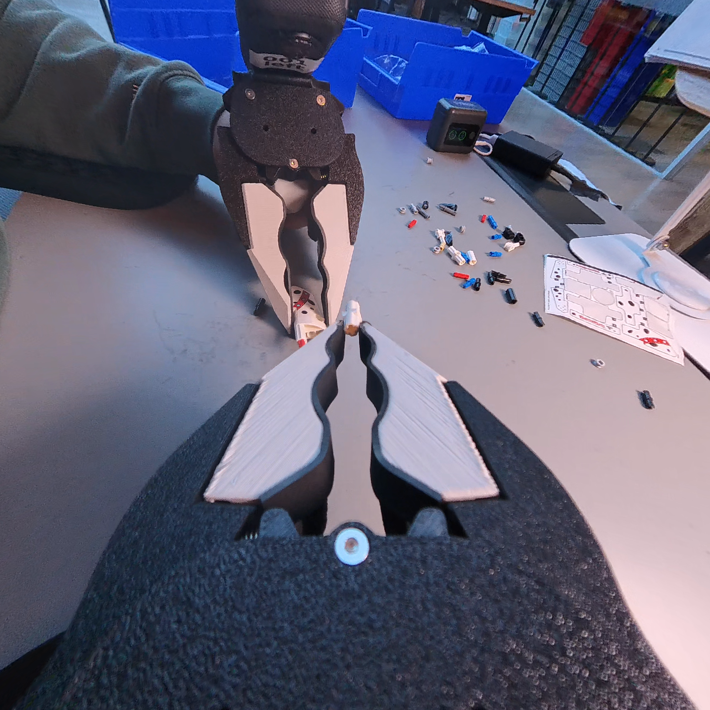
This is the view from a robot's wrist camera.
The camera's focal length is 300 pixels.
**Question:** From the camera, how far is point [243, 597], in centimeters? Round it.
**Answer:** Roughly 5 cm

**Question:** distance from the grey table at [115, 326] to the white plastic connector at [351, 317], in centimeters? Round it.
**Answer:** Roughly 18 cm

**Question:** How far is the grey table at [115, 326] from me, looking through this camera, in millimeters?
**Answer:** Roughly 206 mm

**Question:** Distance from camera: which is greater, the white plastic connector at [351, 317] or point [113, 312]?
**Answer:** Point [113, 312]

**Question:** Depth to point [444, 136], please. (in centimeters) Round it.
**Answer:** Roughly 47 cm

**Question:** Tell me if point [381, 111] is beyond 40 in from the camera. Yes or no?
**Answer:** No

